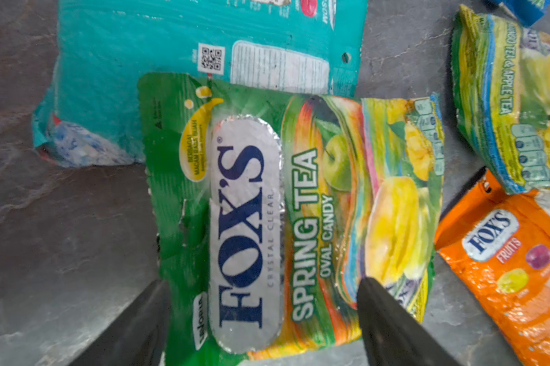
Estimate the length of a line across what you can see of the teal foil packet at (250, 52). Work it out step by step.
Real size ≈ 15.8 cm
Edge pixels: (58, 52), (360, 52)
Apparent size = 360 - 58 = 302 px
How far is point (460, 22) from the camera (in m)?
0.182
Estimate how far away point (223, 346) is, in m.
0.110
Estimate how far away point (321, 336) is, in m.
0.117
